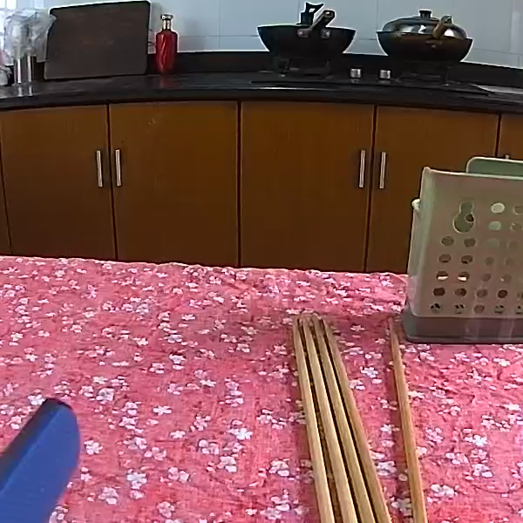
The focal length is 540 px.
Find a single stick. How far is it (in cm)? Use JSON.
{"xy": [410, 453], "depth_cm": 29.6}
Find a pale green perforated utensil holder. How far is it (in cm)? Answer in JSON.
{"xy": [492, 253], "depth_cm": 40.1}
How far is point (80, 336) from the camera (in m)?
0.412
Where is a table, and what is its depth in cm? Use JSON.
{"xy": [132, 366], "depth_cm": 37.6}
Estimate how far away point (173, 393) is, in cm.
34.9
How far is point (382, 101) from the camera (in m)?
1.457
